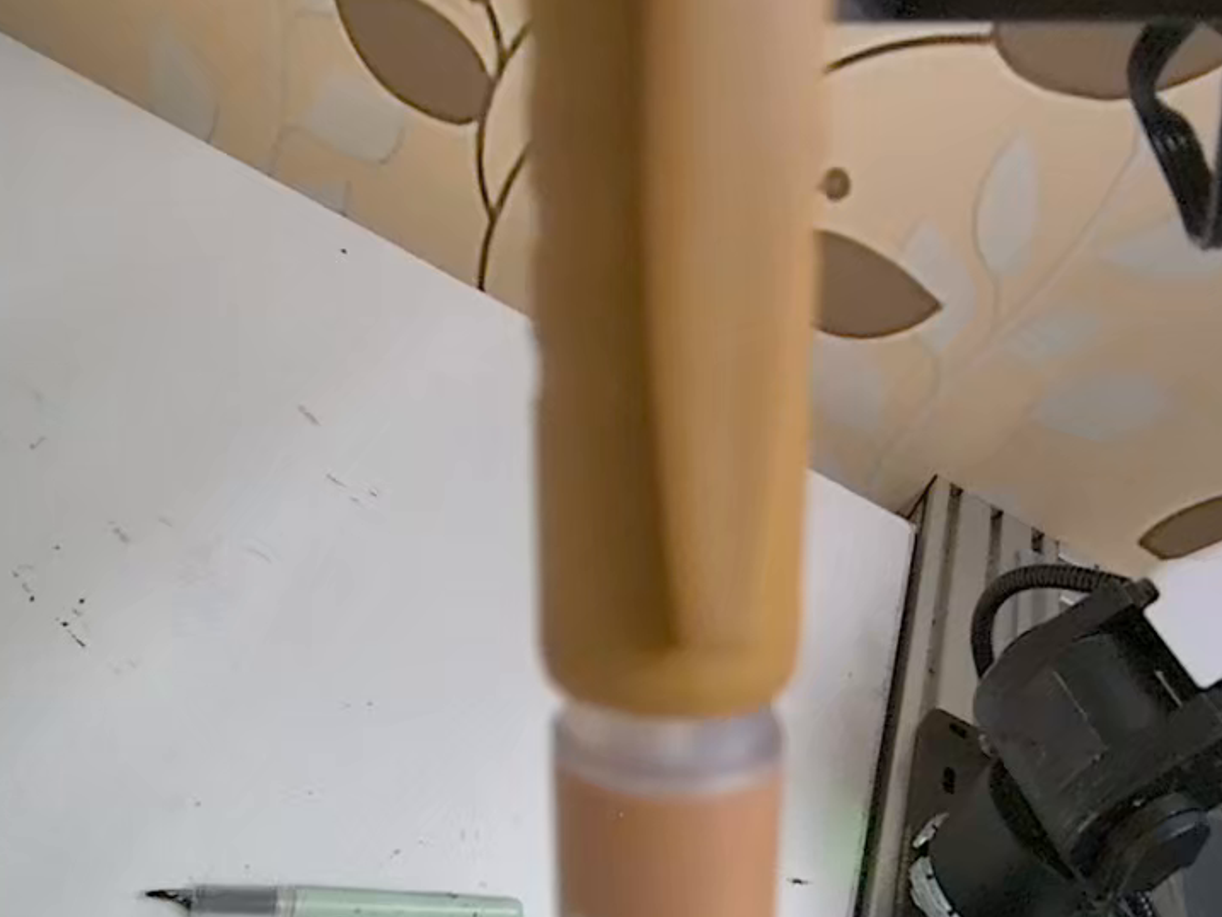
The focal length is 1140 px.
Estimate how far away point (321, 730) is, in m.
0.437
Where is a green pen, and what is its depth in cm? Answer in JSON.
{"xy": [225, 904], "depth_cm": 37.4}
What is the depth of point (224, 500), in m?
0.494
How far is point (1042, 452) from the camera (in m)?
0.717
